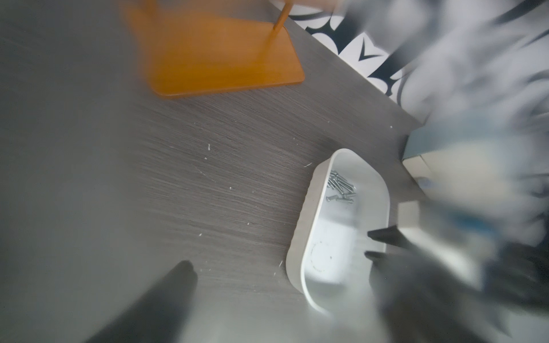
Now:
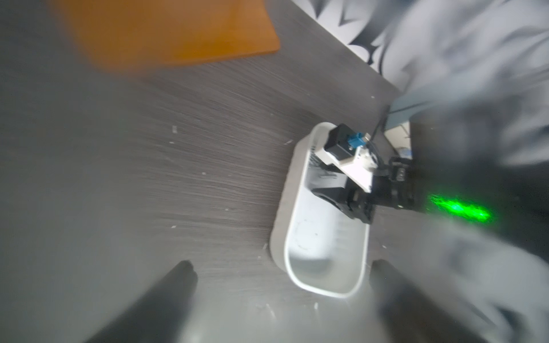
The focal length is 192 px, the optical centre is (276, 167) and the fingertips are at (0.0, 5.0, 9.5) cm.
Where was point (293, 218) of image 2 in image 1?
[309, 238]
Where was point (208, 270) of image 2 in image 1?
[226, 280]
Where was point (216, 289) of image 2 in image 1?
[231, 300]
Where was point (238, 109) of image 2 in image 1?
[264, 132]
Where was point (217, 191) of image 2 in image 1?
[241, 205]
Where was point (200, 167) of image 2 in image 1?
[227, 182]
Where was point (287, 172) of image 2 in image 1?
[306, 193]
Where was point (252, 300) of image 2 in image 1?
[264, 317]
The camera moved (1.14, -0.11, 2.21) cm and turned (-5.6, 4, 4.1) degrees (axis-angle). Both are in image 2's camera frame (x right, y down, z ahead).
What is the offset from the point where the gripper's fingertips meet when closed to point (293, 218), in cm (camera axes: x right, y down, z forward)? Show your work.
In image 1: (309, 238)
Lens distortion: small
With the camera's turn undone = (309, 238) rotated by (5.6, -4, -4.1) degrees = (299, 215)
Shift in x = 299 - 293 = 6 px, too small to triangulate
Depth ≈ 25.6 cm
Right of the camera ≈ 2.2 cm
Down from the camera ≈ 6.3 cm
From the fingertips = (right, down, depth) - fingertips = (2.2, 6.3, 25.6) - (0.0, 5.0, 9.5) = (2.2, 1.3, 16.1) cm
Between the fingers? no
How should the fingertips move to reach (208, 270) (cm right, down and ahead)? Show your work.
In image 1: (226, 280)
Lens distortion: small
With the camera's turn undone = (226, 280) rotated by (5.6, -4, -4.1) degrees = (222, 261)
Shift in x = 222 - 208 = 14 px
Pixels from centre = 222 - 276 = -54 px
Depth = (focal length × move right - pixels from centre × move ahead) / shift = (192 × 1.14 - (-54) × 2.21) / 14 = (218.88 - (-119.34)) / 14 = 338.22 / 14 = 24.2 cm
Right of the camera ≈ -8.6 cm
Down from the camera ≈ 12.3 cm
From the fingertips = (right, down, depth) - fingertips = (-8.6, 12.3, 24.2) - (0.0, 5.0, 9.5) = (-8.6, 7.3, 14.7) cm
Between the fingers? no
